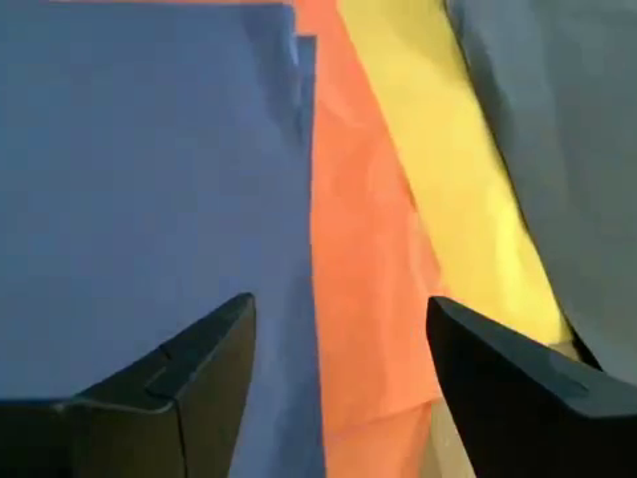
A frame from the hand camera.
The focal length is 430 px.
Question: Fingertips to the thin dark grey paper sheet at pixel (x=600, y=73): how far?
A: 23.4 cm
B: 11.3 cm
C: 5.4 cm
Answer: A

Question: is the gripper right of the yellow sheet at pixel (x=400, y=28)
A: No
B: Yes
Answer: A

Question: From the wrist cam's point of view, where is the blue sheet at pixel (x=96, y=145) relative to the gripper's aim, horizontally and vertically?
A: 9.8 cm to the left / 3.0 cm down
B: 9.8 cm to the right / 3.0 cm up
C: 9.8 cm to the left / 3.0 cm up
D: 9.8 cm to the right / 3.0 cm down
Answer: C

Question: How far ahead, along the approach direction, is the yellow sheet at pixel (x=400, y=28) from the gripper fingers?
A: 30.8 cm
B: 15.9 cm
C: 4.2 cm
D: 8.2 cm
Answer: B

Question: How much does the wrist need to advance for the fingertips to be even with the blue sheet at pixel (x=96, y=145)?
A: 4.6 cm
B: 8.6 cm
Answer: B

Question: Robot, how far up or down in your own frame do you need to shift to line up with the yellow sheet at pixel (x=400, y=28)?
A: 8.1 cm up
B: 8.1 cm down
Answer: A

